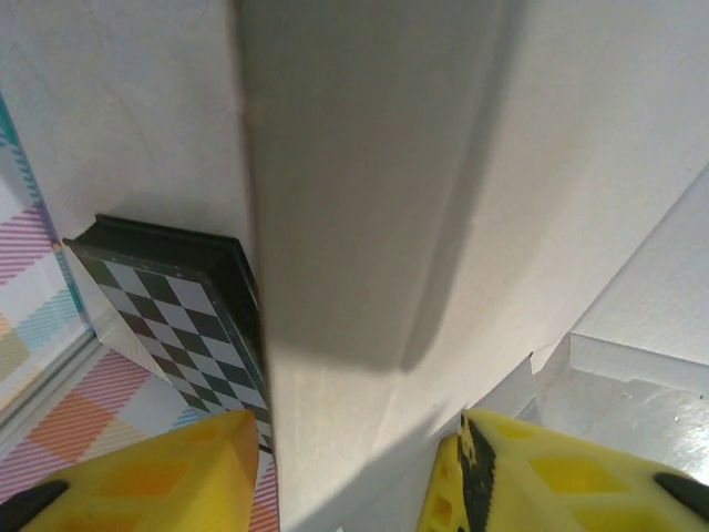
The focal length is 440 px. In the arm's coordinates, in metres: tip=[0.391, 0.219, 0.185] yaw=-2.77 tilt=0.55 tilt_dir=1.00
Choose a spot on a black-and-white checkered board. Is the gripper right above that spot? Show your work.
Black-and-white checkered board: at (168, 310)
Where the gripper would land: (513, 111)
Gap right in the image ≈ -0.260 m
Gap up in the image ≈ -0.226 m
Image right, in the arm's axes = (cos(yaw), sin(yaw)) = (cos(-2.77), sin(-2.77)) = (-0.932, -0.363)
Image up, in the arm's axes = (-sin(yaw), cos(yaw)) = (0.363, -0.932)
Move = gap right × image right + gap up × image up = -0.260 × (-0.932, -0.363) + (-0.226) × (0.363, -0.932) = (0.160, 0.305) m
Target = tip + move = (0.391, 0.219) + (0.160, 0.305) = (0.551, 0.524) m
Length of the move = √(0.160² + 0.305²) = 0.344 m
Lined up (within 0.02 m)? 0.344 ≥ 0.02, so no
